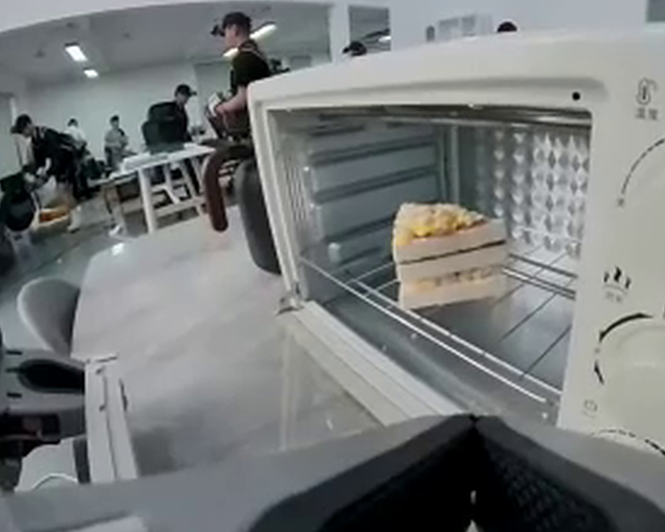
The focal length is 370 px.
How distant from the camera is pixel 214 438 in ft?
1.058

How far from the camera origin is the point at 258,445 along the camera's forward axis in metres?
0.307

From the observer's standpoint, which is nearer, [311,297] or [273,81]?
[273,81]

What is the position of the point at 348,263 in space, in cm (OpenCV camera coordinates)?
(1.8, -0.3, 44.4)

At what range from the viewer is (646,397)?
0.318ft

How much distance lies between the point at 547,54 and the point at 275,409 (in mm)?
339

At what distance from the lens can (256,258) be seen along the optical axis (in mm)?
602

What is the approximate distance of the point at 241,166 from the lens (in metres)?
0.546

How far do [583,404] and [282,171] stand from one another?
1.092ft

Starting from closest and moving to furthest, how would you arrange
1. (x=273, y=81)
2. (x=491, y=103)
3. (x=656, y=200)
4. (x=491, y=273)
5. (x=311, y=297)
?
1. (x=656, y=200)
2. (x=491, y=103)
3. (x=491, y=273)
4. (x=273, y=81)
5. (x=311, y=297)

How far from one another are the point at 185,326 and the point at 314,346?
201mm

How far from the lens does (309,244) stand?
16.46 inches

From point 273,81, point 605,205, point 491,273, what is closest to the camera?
point 605,205

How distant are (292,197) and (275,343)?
6.43 inches

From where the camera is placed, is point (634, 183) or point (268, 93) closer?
point (634, 183)

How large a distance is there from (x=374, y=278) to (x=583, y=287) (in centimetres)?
33.6

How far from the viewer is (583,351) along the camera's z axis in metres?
0.121

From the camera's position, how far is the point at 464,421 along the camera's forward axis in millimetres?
96

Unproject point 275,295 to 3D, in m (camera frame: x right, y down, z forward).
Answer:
(-0.080, 0.040, 0.543)

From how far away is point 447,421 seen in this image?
9.7 cm

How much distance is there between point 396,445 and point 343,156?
35.6cm

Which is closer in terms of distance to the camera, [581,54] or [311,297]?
[581,54]

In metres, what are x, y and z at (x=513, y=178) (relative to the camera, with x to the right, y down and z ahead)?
(0.215, -0.108, 0.402)
